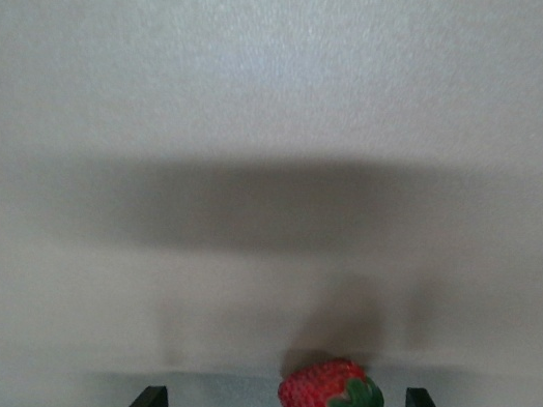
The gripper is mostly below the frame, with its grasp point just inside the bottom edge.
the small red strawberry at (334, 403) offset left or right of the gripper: 2 centimetres right.
